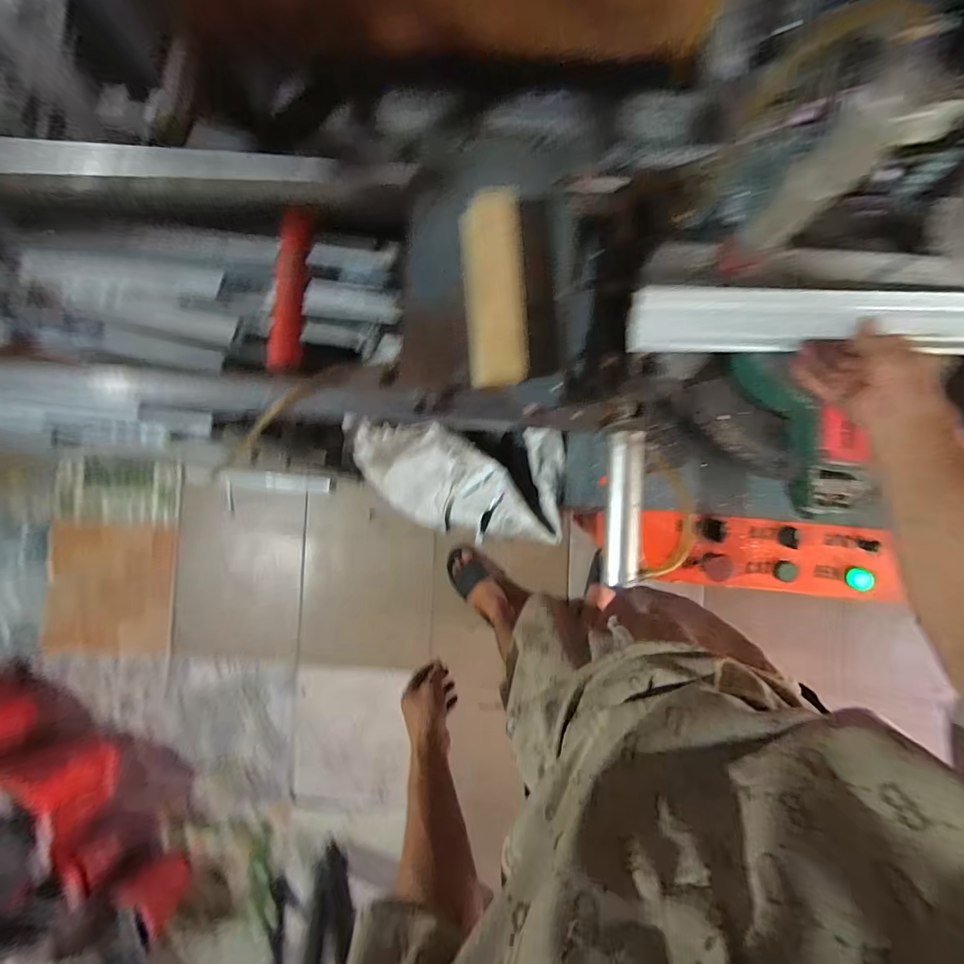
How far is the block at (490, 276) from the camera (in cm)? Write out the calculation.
Opposite edges: (487, 189), (501, 387)
Actual span ≈ 21.1 cm
Span in pixels = √((501 - 487)² + (387 - 189)²) = 198 px
Focal length ≈ 460 px
Distance = focal length · actual span / span in pixels = 460 · 21.1 / 198 = 49.0 cm
